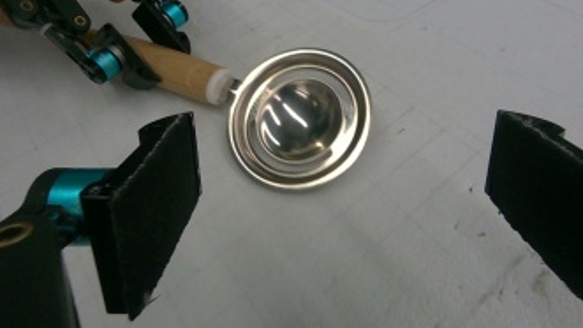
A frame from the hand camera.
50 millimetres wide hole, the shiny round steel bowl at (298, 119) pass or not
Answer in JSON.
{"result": false}

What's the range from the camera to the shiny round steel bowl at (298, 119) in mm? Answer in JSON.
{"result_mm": 191}

